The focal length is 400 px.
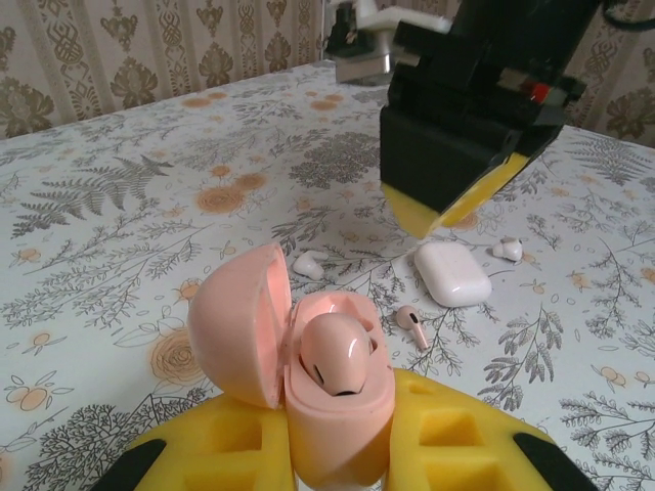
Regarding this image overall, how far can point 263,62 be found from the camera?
0.708m

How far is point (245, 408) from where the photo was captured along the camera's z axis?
2.76 inches

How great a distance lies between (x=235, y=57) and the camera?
0.657m

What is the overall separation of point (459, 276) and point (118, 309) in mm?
230

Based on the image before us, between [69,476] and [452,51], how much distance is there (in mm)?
251

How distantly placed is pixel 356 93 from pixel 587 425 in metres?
0.555

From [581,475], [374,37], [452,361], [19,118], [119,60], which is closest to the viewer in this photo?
[581,475]

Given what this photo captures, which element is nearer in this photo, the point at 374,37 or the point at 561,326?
the point at 374,37

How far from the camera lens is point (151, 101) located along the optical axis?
0.574 meters

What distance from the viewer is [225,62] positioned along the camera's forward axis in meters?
0.646

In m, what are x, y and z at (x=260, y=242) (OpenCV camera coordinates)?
(-0.057, -0.003, 0.324)

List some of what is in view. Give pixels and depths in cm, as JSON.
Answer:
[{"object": "white case", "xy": [452, 273], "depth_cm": 27.6}, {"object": "pink charging case", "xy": [343, 408], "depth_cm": 6.4}]

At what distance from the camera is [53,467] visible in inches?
7.24

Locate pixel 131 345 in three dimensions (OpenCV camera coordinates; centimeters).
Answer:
(-12.1, 6.0, 23.9)

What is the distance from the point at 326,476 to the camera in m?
0.070

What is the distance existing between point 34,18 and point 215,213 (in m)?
0.321

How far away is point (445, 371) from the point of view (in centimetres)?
23.7
